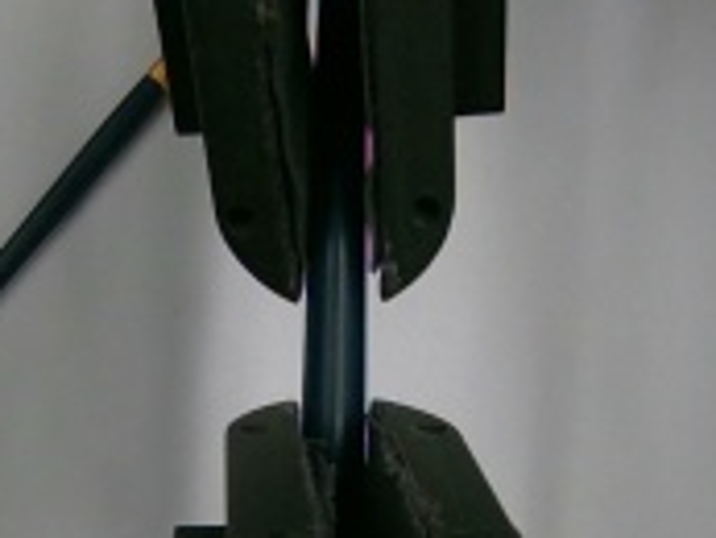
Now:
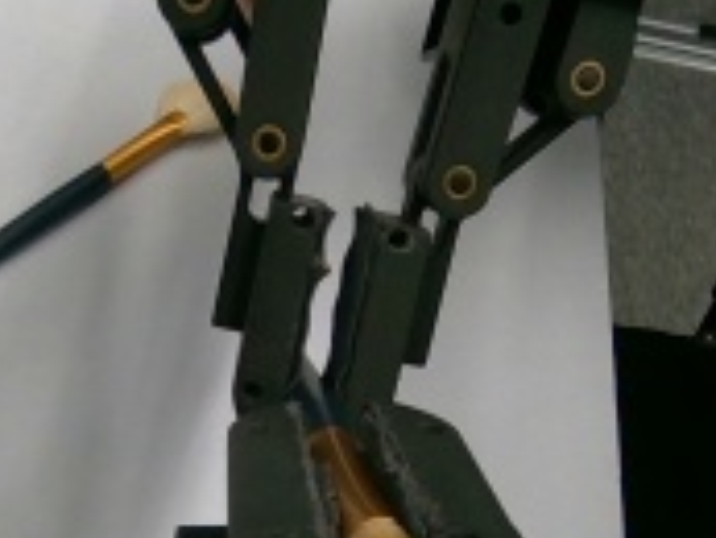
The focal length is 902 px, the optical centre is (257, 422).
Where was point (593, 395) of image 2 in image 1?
out of view
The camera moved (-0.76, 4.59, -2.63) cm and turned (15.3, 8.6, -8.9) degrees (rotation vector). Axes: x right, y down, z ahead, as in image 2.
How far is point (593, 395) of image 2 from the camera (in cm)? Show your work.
Match in image 1: out of view, so can't triangulate
Depth ≈ 26.5 cm
